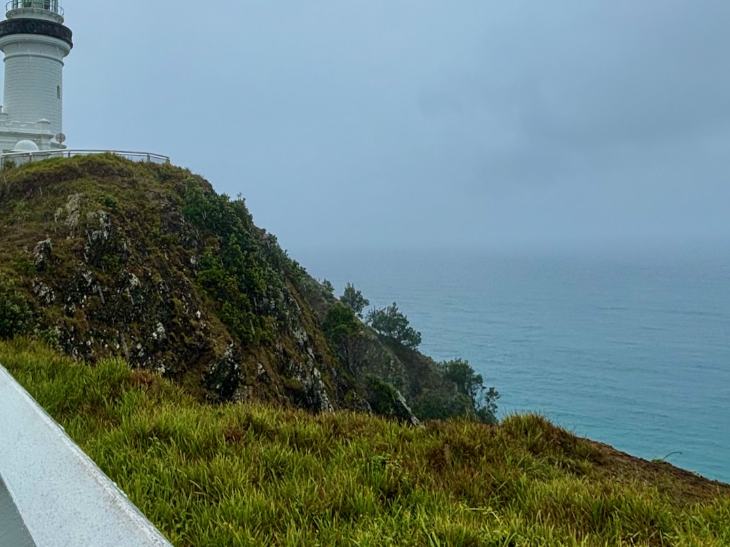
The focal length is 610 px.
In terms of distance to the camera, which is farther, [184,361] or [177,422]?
[184,361]

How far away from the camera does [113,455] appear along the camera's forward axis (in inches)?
134

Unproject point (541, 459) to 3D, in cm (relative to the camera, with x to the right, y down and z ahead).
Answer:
(126, 138, 484)

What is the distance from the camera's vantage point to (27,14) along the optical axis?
37925mm

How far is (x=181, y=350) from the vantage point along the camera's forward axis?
20.6m

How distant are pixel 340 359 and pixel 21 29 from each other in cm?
3058

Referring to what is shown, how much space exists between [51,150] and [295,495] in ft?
101

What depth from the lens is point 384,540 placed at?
2758mm

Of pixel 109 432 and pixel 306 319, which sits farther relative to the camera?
pixel 306 319

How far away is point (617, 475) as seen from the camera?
4.87 meters

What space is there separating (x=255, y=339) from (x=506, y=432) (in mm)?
20203

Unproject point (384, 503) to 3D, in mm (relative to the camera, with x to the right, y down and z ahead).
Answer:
(77, 1238, 3371)

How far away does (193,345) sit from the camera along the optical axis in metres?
21.1

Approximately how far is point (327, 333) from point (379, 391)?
17.4 feet

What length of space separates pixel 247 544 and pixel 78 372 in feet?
10.6

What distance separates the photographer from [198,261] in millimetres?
25244

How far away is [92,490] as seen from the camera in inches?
42.3

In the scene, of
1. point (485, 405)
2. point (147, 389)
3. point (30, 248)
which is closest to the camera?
point (147, 389)

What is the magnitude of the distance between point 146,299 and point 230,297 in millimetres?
5041

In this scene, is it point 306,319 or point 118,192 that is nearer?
point 118,192

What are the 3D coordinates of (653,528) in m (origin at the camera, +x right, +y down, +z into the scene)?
(1.40, 1.28, 3.36)

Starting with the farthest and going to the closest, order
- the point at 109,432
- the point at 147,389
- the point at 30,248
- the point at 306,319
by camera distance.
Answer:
the point at 306,319
the point at 30,248
the point at 147,389
the point at 109,432

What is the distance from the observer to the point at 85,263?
18955mm
